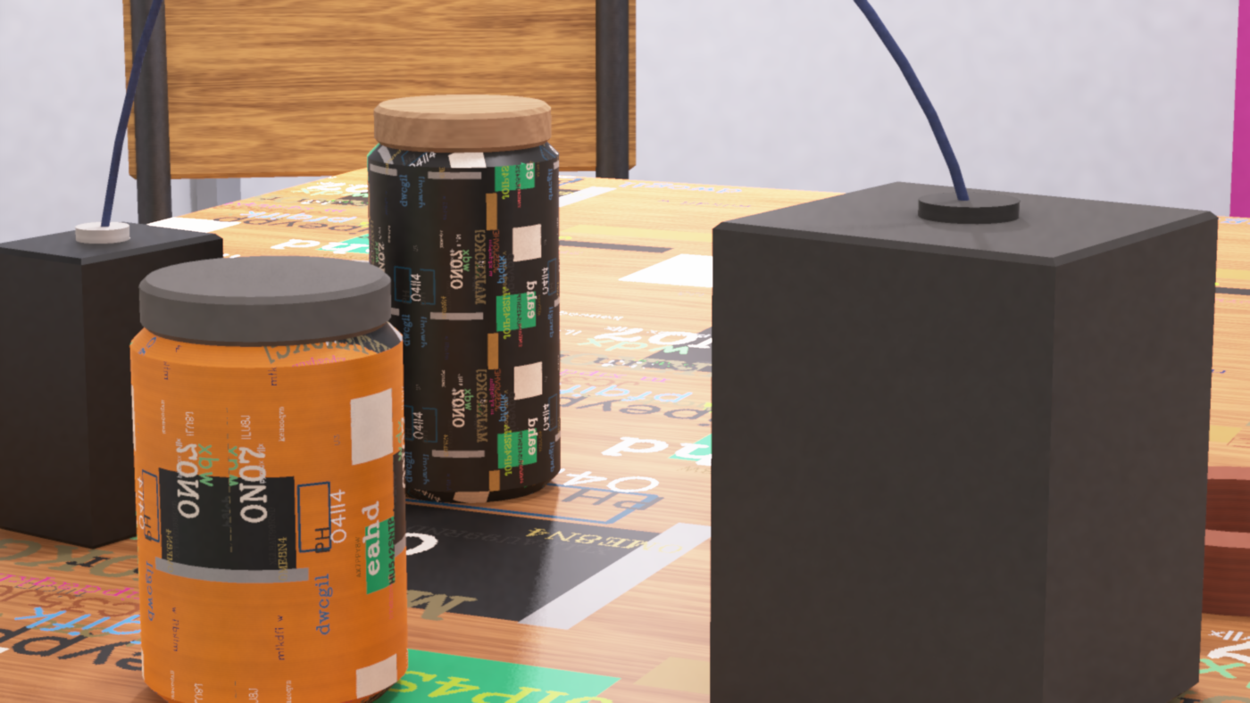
Which has the lower depth value, the jar at x=471, y=289 or the spot at x=150, y=213? Answer: The jar at x=471, y=289
Does the spot at x=386, y=173 fall at a range of less than 2.6 feet from the camera? True or false? Answer: False
Compute the depth of the spot at x=129, y=260 in camera coordinates. Answer: Approx. 3.4 feet
What's the length of the vector from the spot at x=150, y=213 to the jar at x=471, y=289? Answer: Approx. 4.2 feet
Determine the distance from the spot at x=1172, y=40 to the spot at x=70, y=11. Answer: Approx. 5.0 feet
How far off is the spot at x=70, y=11 from whoever took this picture? Answer: Approx. 12.2 feet
How much is the distance from the spot at x=895, y=132 to the spot at x=386, y=173? Answer: Approx. 9.5 feet
How far off is the spot at x=895, y=132 from whoever took this picture? Answer: Approx. 12.8 feet
